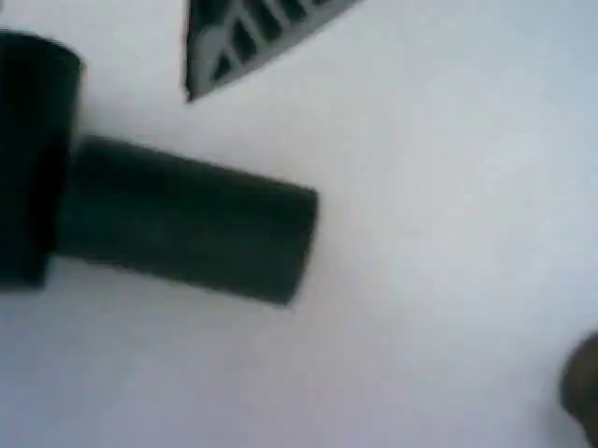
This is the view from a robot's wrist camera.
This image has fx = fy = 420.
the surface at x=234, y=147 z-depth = 0.165 m
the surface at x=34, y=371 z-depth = 0.177 m
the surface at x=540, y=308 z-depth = 0.167 m
